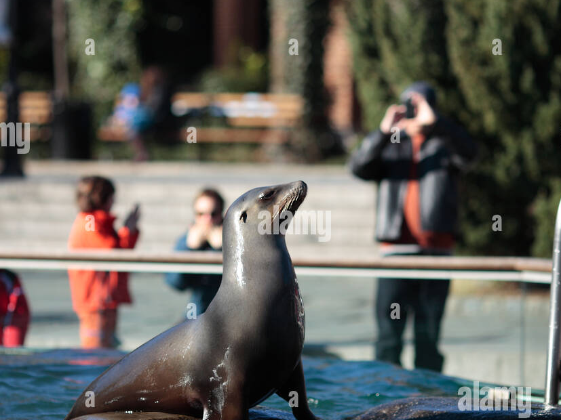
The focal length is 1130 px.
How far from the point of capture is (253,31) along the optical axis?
30.0m

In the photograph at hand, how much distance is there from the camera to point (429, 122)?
857cm

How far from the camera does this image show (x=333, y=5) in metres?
25.4

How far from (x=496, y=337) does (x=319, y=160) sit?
15.2 metres

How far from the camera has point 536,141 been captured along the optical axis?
498 inches

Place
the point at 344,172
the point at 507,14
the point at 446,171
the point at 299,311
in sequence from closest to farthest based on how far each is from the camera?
the point at 299,311, the point at 446,171, the point at 507,14, the point at 344,172

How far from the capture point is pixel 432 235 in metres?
8.47

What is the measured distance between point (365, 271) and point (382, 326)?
16.8 inches

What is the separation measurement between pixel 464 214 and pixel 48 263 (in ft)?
20.9

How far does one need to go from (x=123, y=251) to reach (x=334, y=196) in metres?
9.02

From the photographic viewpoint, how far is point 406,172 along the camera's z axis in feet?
28.3

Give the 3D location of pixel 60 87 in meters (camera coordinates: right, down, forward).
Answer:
(-5.73, -3.19, 29.59)

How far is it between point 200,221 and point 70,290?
110 centimetres

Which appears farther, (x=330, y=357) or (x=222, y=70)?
(x=222, y=70)

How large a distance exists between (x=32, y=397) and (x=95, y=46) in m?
22.2

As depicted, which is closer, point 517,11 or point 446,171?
point 446,171

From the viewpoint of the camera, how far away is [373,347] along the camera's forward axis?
7.99 meters

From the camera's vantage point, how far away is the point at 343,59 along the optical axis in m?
26.4

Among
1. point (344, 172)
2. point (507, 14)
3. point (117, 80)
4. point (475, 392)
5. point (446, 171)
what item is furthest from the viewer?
point (117, 80)

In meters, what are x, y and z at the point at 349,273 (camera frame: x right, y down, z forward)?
(0.48, 0.44, 7.76)

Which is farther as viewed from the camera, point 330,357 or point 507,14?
point 507,14

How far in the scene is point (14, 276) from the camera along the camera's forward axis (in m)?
7.90

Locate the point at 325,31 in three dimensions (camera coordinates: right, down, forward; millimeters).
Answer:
(958, -3757, 23833)
